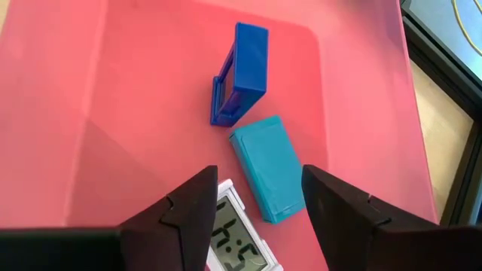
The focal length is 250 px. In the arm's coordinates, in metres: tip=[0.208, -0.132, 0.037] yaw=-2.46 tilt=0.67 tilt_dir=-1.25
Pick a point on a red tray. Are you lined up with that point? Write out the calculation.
Red tray: pixel (114, 113)
Where the gripper would land if lowered straight down: (232, 183)
Error right in the picture ≈ -0.077 m
Error up in the picture ≈ 0.040 m
Picture right, in the arm's axes = (cos(yaw), sin(yaw)) = (cos(-2.46), sin(-2.46)) = (-0.777, -0.630)
Picture up, in the arm's axes = (-sin(yaw), cos(yaw)) = (0.630, -0.777)
Move = error right × picture right + error up × picture up = -0.077 × (-0.777, -0.630) + 0.040 × (0.630, -0.777) = (0.085, 0.017) m
Goal = tip + move = (0.208, -0.132) + (0.085, 0.017) = (0.293, -0.115) m
Length of the move = √(0.085² + 0.017²) = 0.087 m
Lined up (within 0.02 m)? 0.087 ≥ 0.02, so no
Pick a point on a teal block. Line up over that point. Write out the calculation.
Teal block: pixel (270, 167)
Where the gripper would land if lowered straight down: (232, 183)
Error right in the picture ≈ 0.019 m
Error up in the picture ≈ 0.009 m
Picture right, in the arm's axes = (cos(yaw), sin(yaw)) = (cos(-2.46), sin(-2.46)) = (-0.777, -0.630)
Picture up, in the arm's axes = (-sin(yaw), cos(yaw)) = (0.630, -0.777)
Move = error right × picture right + error up × picture up = 0.019 × (-0.777, -0.630) + 0.009 × (0.630, -0.777) = (-0.009, -0.019) m
Goal = tip + move = (0.208, -0.132) + (-0.009, -0.019) = (0.199, -0.151) m
Length of the move = √((-0.009)² + (-0.019)²) = 0.021 m
Lined up to begin with (within 0.02 m)? 0.021 ≥ 0.02, so no
